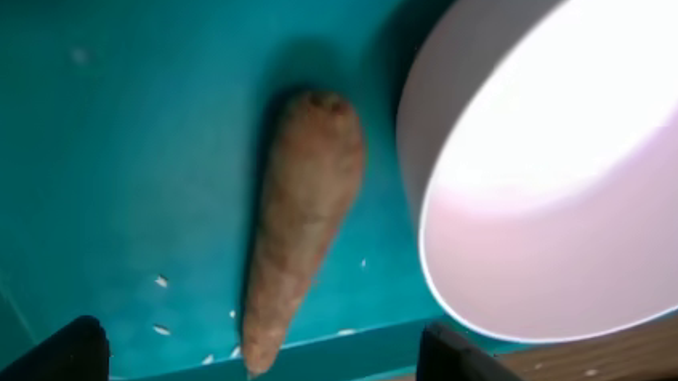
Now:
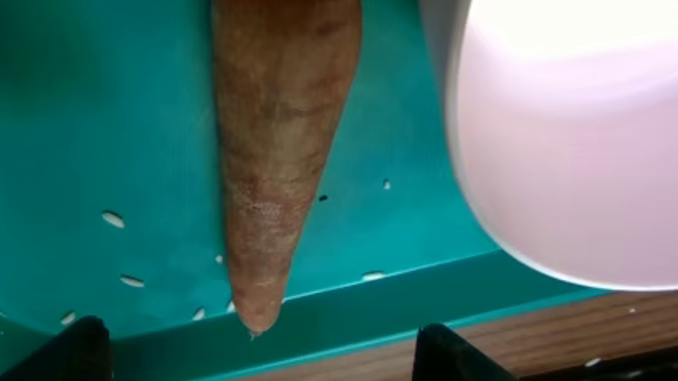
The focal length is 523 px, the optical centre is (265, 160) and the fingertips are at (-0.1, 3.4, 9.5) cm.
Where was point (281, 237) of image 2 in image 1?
[292, 299]
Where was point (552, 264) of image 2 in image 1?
[479, 324]
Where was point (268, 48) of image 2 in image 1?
[311, 180]
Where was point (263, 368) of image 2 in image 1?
out of view
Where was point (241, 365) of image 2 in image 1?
out of view
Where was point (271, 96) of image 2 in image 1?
[307, 208]
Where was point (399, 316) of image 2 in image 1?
[360, 364]
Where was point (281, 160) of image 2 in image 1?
[305, 247]
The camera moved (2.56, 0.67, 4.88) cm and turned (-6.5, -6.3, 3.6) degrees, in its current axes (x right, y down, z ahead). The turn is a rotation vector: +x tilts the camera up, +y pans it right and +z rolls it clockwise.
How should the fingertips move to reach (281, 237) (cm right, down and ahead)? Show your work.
Same point in image 1: (292, 299)
Lens distortion: small
Without the rotation = (292, 299) rotated by (6.5, 6.3, -3.6) degrees = (356, 235)
Parallax in x = 356 - 281 = 75 px
Pixels from centre = 356 - 265 = 91 px
Depth = (focal length * move right - pixels from centre * move ahead) / parallax = (523 * 2.56 - 91 * 4.88) / 75 = (1338.88 - 444.08) / 75 = 894.8 / 75 = 11.9 cm
Right of the camera = (x - centre x) * depth / focal length = (281 - 265) * 11.9 / 523 = 0.4 cm
Down from the camera = (y - centre y) * depth / focal length = (237 - 160) * 11.9 / 523 = 1.8 cm
From the fingertips = (right, down, depth) - fingertips = (0.4, 1.8, 11.9) - (-0.1, 3.4, 9.5) = (0.5, -1.6, 2.4) cm
Between the fingers? no
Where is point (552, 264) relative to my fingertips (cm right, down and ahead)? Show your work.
Same point in image 1: (479, 324)
Lens distortion: small, but the parallax is too slight for a reliable depth
Estimated depth ≈ 9.4 cm
Right of the camera = (x - centre x) * depth / focal length = (552 - 265) * 9.4 / 523 = 5.2 cm
Down from the camera = (y - centre y) * depth / focal length = (264 - 160) * 9.4 / 523 = 1.9 cm
From the fingertips = (right, down, depth) - fingertips = (5.2, 1.9, 9.4) - (-0.1, 3.4, 9.5) = (5.3, -1.5, -0.1) cm
Between the fingers? no
